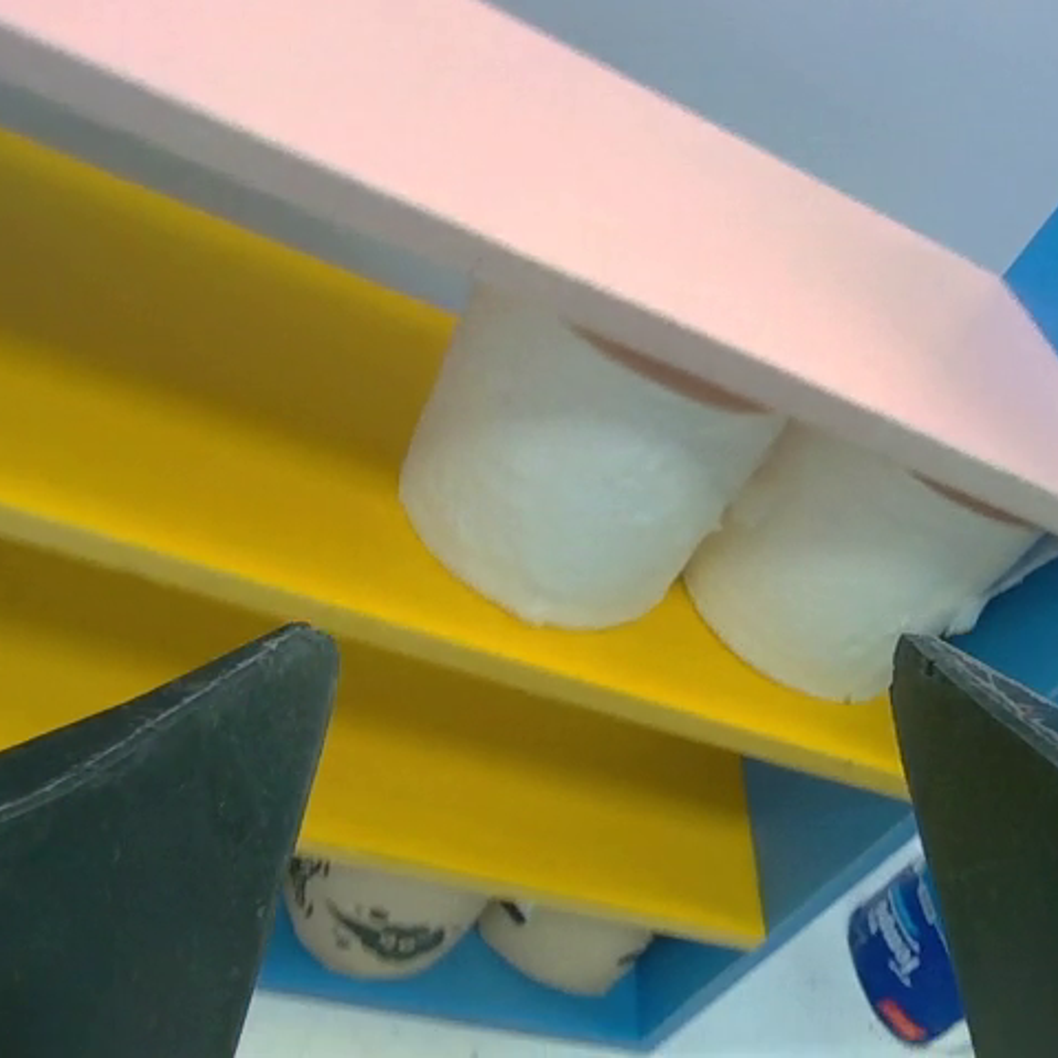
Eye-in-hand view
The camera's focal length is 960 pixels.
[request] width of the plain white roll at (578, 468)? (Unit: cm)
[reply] about 10.3cm
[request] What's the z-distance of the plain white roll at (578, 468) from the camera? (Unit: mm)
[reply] about 288mm
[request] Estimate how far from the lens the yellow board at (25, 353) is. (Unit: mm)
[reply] about 305mm
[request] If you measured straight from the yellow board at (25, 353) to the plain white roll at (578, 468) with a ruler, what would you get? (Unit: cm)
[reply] about 18.5cm
